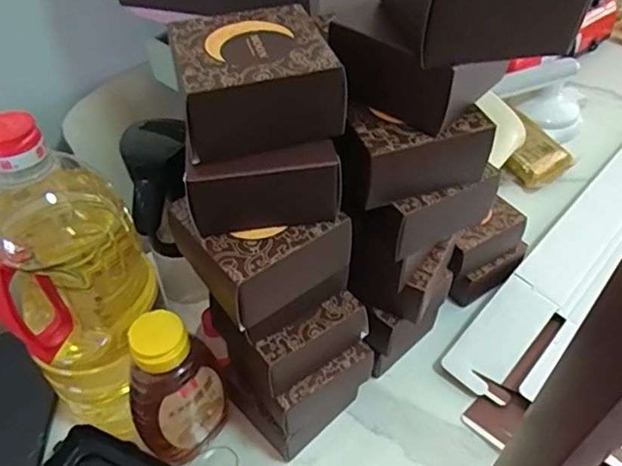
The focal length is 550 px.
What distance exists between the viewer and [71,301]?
0.426 metres

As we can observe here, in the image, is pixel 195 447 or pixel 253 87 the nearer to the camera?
pixel 253 87

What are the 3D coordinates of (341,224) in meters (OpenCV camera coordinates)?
(0.019, -0.005, 0.346)

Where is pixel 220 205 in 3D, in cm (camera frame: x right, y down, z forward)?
(-5.4, -1.6, 32.7)

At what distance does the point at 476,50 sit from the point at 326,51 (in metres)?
0.082

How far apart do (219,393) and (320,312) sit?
0.114 m

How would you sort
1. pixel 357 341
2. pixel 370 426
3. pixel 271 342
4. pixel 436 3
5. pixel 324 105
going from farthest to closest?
pixel 370 426 > pixel 357 341 > pixel 271 342 > pixel 324 105 > pixel 436 3

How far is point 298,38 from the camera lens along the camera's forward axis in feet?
1.041

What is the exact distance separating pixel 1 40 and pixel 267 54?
49.7cm

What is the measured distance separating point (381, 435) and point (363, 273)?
0.483 feet

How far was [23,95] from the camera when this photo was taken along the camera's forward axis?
794 mm

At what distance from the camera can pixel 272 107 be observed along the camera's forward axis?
30.2 centimetres

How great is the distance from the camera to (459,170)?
355 millimetres

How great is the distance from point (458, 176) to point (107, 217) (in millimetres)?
243

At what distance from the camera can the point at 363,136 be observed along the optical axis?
33.1 centimetres

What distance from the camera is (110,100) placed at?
2.311 feet

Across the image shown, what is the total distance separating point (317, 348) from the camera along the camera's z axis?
1.357 feet

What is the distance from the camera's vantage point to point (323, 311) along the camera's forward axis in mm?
406

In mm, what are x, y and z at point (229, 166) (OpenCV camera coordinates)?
(-47, -38, 314)

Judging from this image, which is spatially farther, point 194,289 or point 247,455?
point 194,289

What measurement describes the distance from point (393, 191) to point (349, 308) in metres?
0.106

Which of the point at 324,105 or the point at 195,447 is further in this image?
the point at 195,447

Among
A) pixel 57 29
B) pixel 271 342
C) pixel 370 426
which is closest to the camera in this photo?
pixel 271 342
